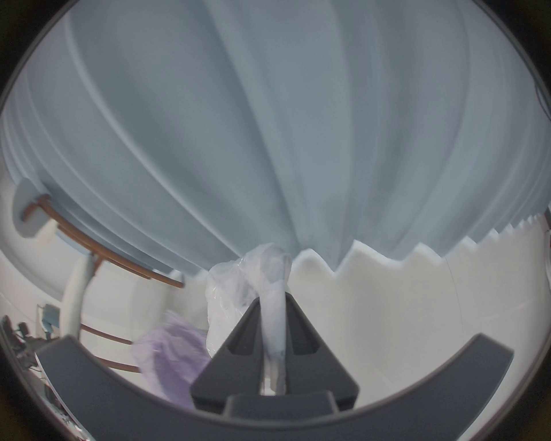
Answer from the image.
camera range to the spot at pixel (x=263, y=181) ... 249 mm
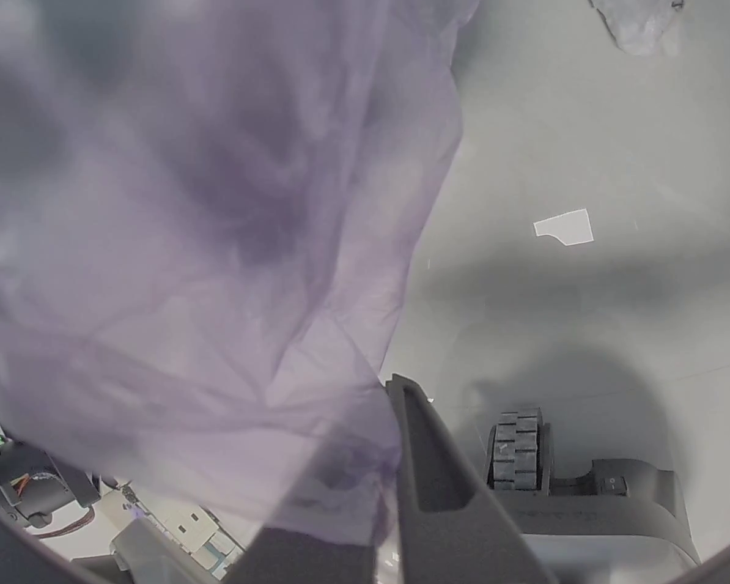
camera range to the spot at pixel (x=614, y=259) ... 284 mm
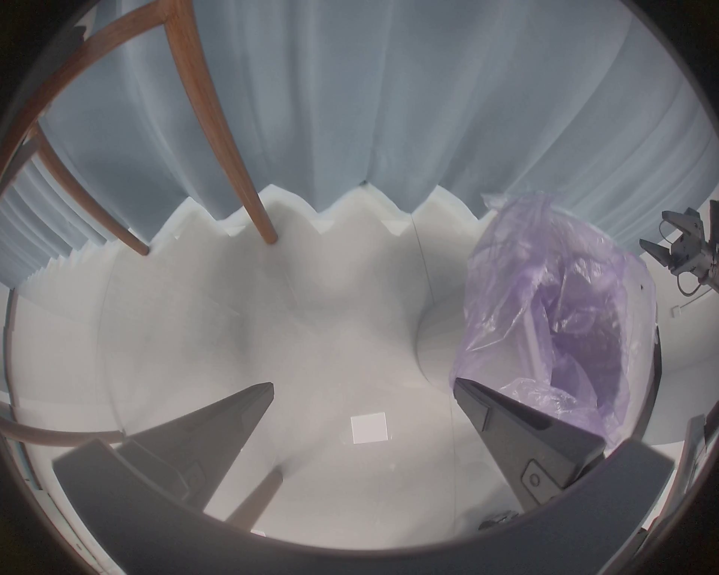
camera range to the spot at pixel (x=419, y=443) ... 261 mm
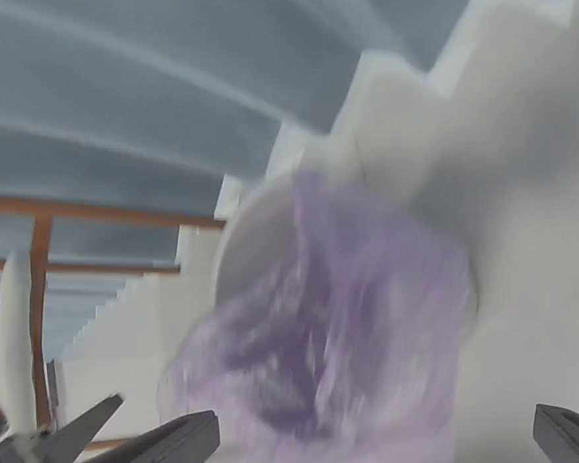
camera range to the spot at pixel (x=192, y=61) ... 375 mm
